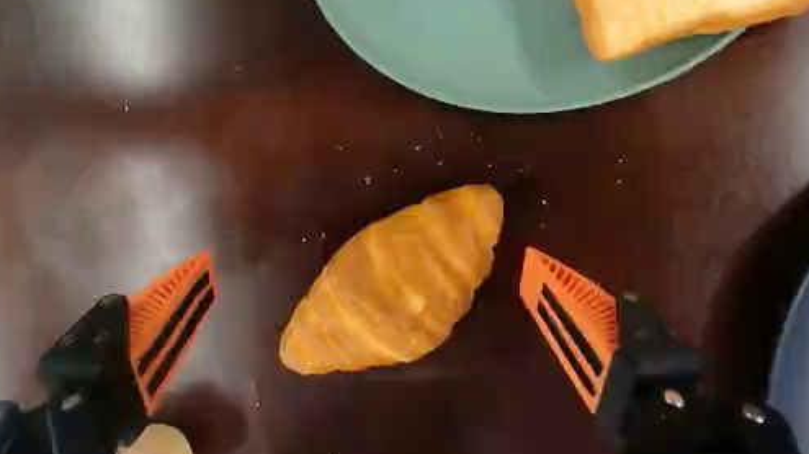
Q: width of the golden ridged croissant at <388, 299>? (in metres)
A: 0.064 m wide.
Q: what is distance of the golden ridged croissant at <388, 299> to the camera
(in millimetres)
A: It's about 179 mm away.
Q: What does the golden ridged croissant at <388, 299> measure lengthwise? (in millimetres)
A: 117 mm or so.
